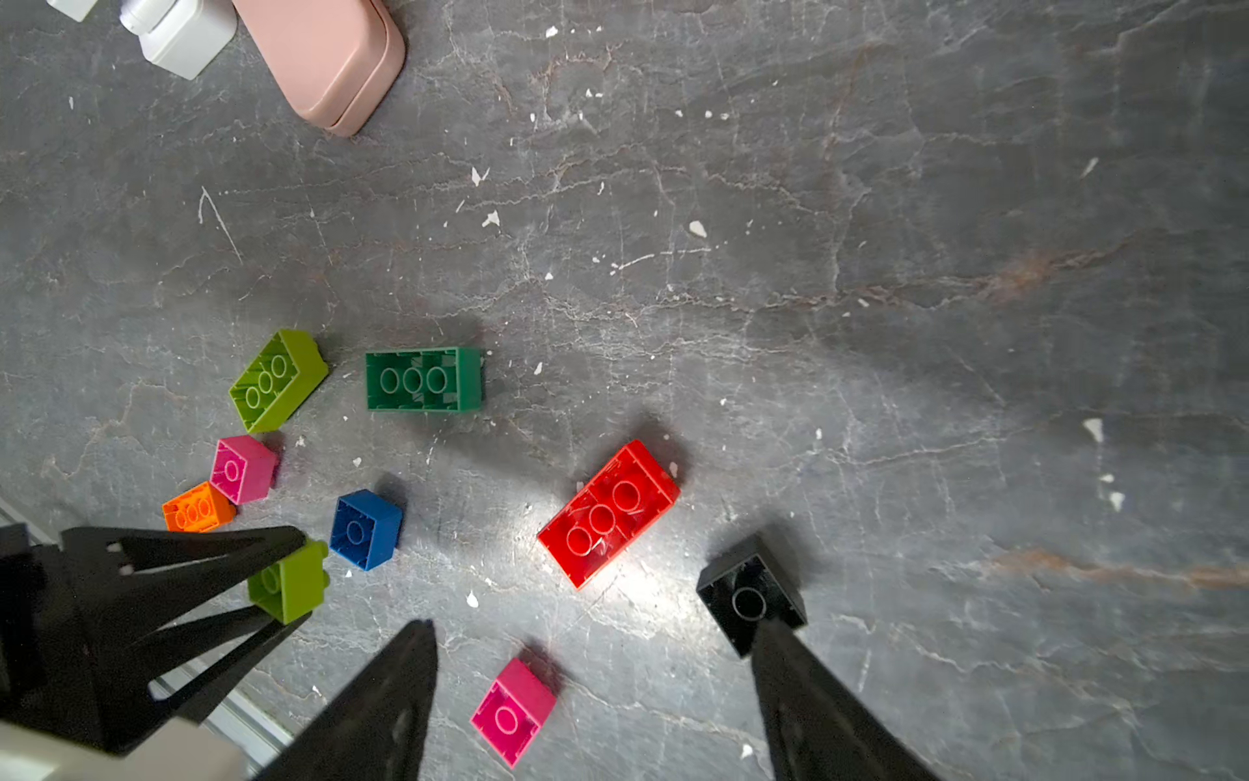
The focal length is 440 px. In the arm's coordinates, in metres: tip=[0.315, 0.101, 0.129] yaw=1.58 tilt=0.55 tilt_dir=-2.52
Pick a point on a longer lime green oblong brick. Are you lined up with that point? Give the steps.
Longer lime green oblong brick: pixel (288, 369)
Going straight down, the gripper lands at: (691, 498)
Offset right in the image ≈ -0.247 m
Offset up in the image ≈ 0.059 m
Image right, in the arm's axes = (cos(yaw), sin(yaw)) = (cos(1.58), sin(1.58)) = (-0.009, 1.000)
Image up, in the arm's axes = (-sin(yaw), cos(yaw)) = (-1.000, -0.009)
Move = offset right × image right + offset up × image up = -0.247 × (-0.009, 1.000) + 0.059 × (-1.000, -0.009) = (-0.057, -0.248) m
New position = tip + move = (0.315, 0.101) + (-0.057, -0.248) = (0.258, -0.147) m
Distance to move = √((-0.057)² + (-0.248)²) = 0.254 m
Lined up (within 0.02 m)? 0.254 ≥ 0.02, so no
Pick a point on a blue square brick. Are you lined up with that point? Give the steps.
Blue square brick: pixel (366, 516)
Going straight down, the gripper lands at: (691, 498)
Offset right in the image ≈ -0.190 m
Offset up in the image ≈ -0.022 m
Image right, in the arm's axes = (cos(yaw), sin(yaw)) = (cos(1.58), sin(1.58)) = (-0.009, 1.000)
Image up, in the arm's axes = (-sin(yaw), cos(yaw)) = (-1.000, -0.009)
Move = offset right × image right + offset up × image up = -0.190 × (-0.009, 1.000) + (-0.022) × (-1.000, -0.009) = (0.024, -0.190) m
New position = tip + move = (0.315, 0.101) + (0.024, -0.190) = (0.339, -0.089) m
Distance to move = √(0.024² + (-0.190)²) = 0.192 m
Lined up (within 0.02 m)? 0.192 ≥ 0.02, so no
